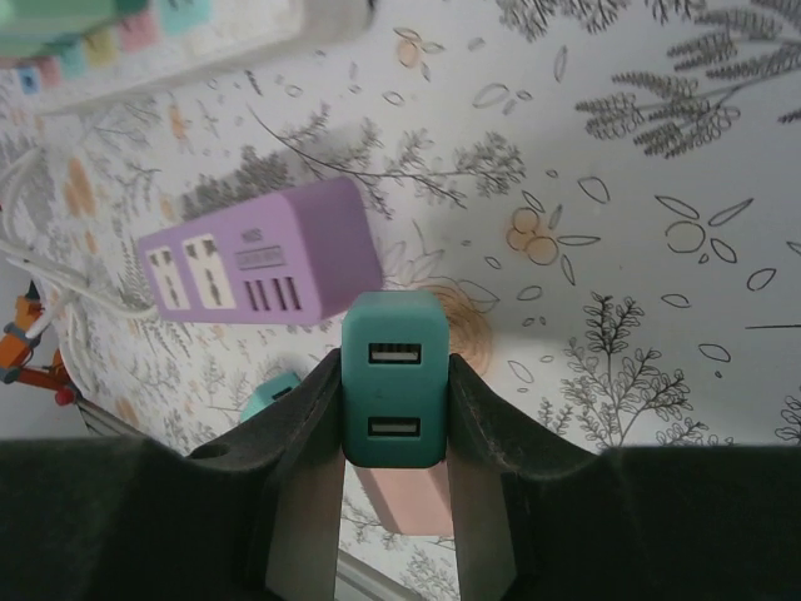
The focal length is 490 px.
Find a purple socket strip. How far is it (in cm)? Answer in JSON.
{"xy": [282, 257], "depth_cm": 17.6}
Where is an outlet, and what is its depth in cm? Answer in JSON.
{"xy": [204, 259], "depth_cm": 21.9}
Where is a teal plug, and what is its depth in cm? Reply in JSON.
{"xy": [396, 337], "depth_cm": 11.7}
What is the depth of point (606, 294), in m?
0.13
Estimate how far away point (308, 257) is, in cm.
16.6
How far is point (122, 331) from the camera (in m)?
0.46
